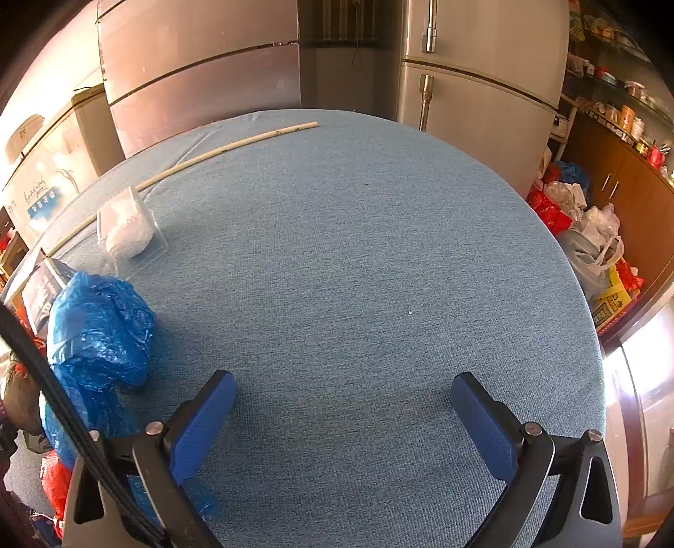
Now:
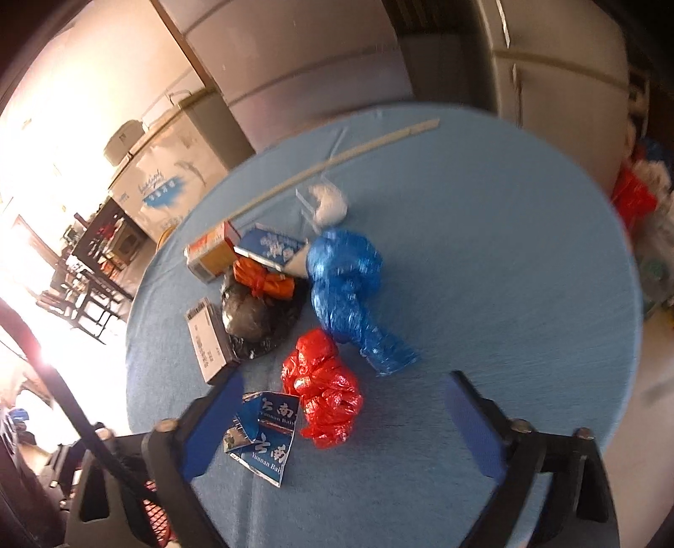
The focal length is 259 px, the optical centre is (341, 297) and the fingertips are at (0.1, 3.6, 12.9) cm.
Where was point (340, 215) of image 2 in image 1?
[136, 244]
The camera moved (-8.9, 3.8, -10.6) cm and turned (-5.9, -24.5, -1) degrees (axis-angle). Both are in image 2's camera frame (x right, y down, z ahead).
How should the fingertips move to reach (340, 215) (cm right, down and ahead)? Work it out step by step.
Match in image 1: (136, 244)
Lens distortion: too large to triangulate
Depth: about 33.5 cm
Right of the camera: about -0.1 cm
Down from the camera: about -11.1 cm
From the fingertips = (right, down, depth) - fingertips = (-0.1, -11.1, 33.5) - (0.1, 3.6, 12.9) = (-0.2, -14.7, 20.6) cm
If I closed now, would that point be between the fingertips? no
